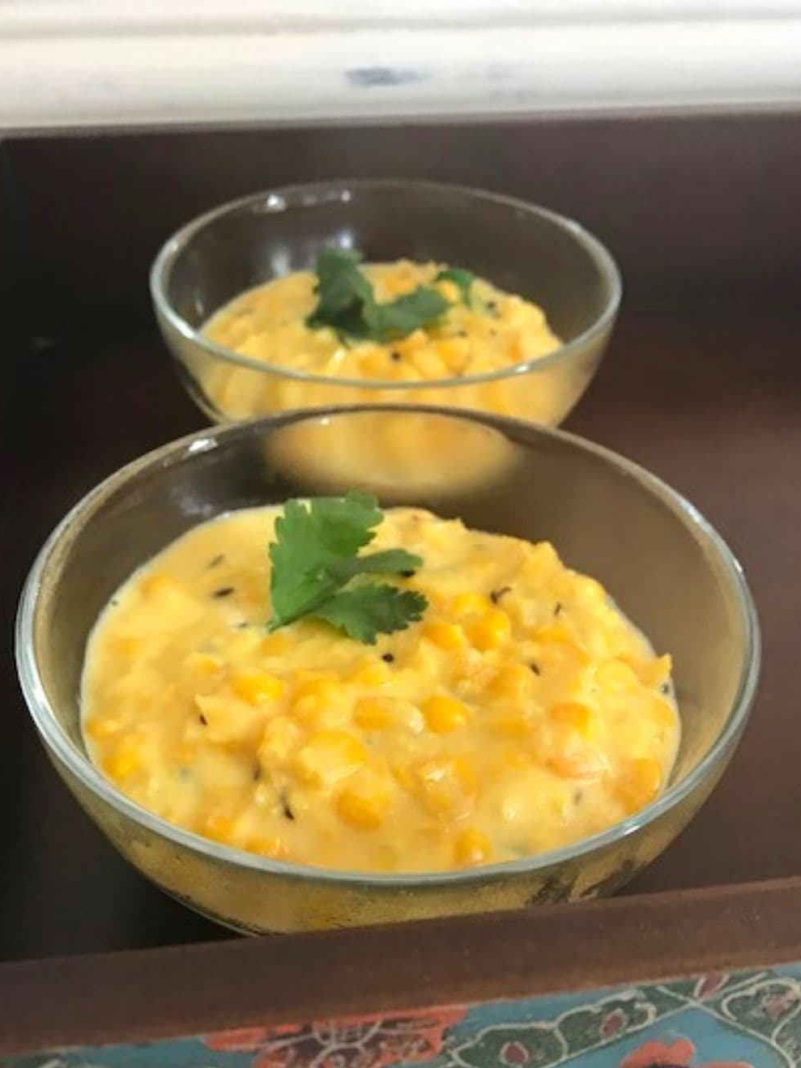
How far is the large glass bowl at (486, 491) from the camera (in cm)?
25.0
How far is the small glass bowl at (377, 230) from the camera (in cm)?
36.4
